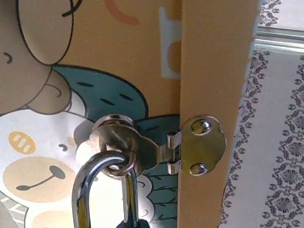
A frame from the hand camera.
**Question:** i need the depth for the surface at column 90, row 69
**Answer:** 7.6 centimetres.

**Question:** Which is the more distant of the surface at column 216, row 70 and the surface at column 255, row 147?
**Answer:** The surface at column 255, row 147.

**Question:** Estimate how far from the lens the surface at column 80, row 163 is.
**Answer:** 10.1 centimetres.

**Question:** Depth to the surface at column 67, row 217, please.
**Answer:** 12.6 centimetres.

**Question:** Going by depth from the camera, is the surface at column 50, row 23 the nearer one relative to the surface at column 237, row 200? Write 1 for yes and 0 for no.
**Answer:** 1

**Question:** How far apart, point to point, are the surface at column 237, row 200 and the surface at column 80, row 163?
**Answer:** 64.7 centimetres.

